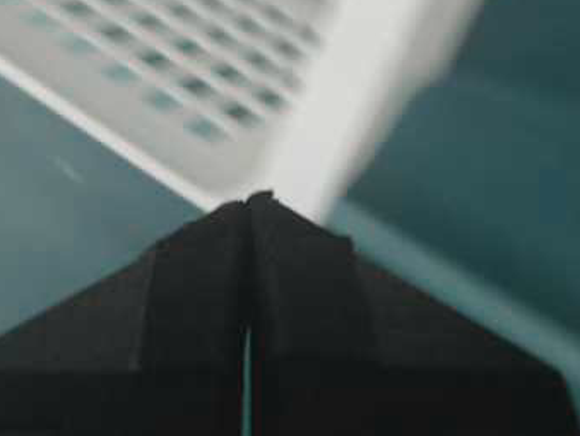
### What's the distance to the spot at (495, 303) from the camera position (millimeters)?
369 millimeters.

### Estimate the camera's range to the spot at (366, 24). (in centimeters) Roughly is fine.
23 centimeters.

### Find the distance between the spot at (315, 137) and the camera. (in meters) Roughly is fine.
0.25 meters.

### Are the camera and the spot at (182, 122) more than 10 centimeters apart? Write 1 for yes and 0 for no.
1

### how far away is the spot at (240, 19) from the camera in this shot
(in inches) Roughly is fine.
14 inches.

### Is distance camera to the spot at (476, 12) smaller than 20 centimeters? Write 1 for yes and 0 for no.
0

